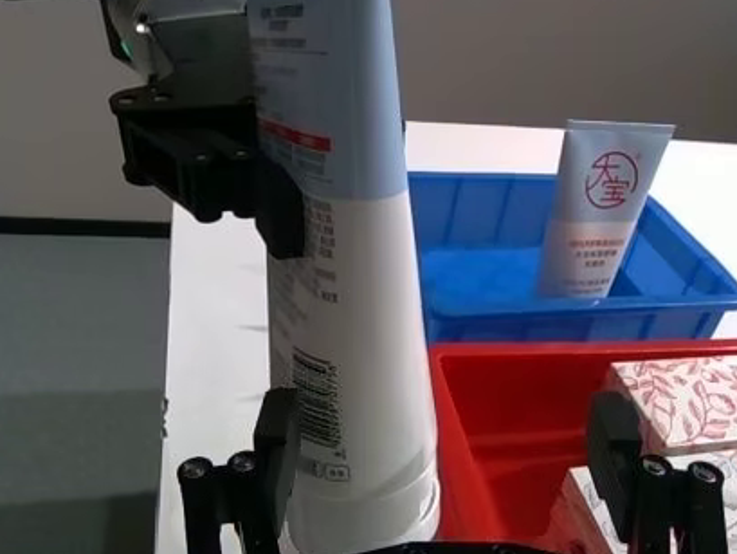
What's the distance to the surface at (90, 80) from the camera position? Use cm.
I'd say 141 cm.
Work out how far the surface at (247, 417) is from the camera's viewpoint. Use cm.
43 cm from the camera.
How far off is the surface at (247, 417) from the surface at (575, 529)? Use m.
That's roughly 0.20 m.
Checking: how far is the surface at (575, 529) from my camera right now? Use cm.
32 cm.
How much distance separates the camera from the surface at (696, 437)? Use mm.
About 348 mm.
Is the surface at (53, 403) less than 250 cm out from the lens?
Yes.
